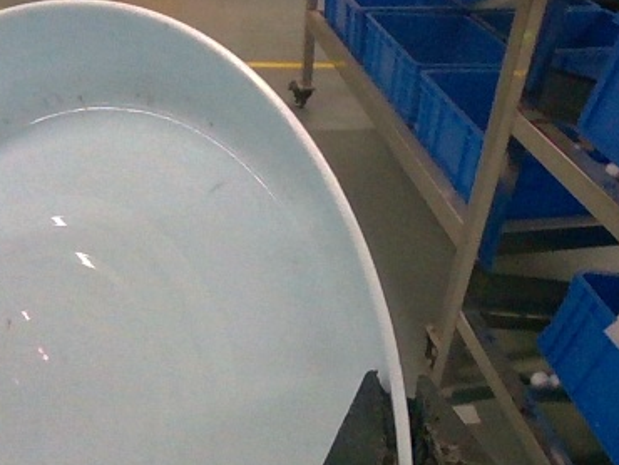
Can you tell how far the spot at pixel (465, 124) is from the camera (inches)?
52.4 in
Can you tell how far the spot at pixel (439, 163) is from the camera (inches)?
58.4 in
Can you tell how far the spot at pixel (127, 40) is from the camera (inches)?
5.2 in
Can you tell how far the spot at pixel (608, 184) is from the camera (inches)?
33.7 in
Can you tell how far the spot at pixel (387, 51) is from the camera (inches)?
69.6 in
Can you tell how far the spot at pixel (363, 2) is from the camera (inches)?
90.8 in
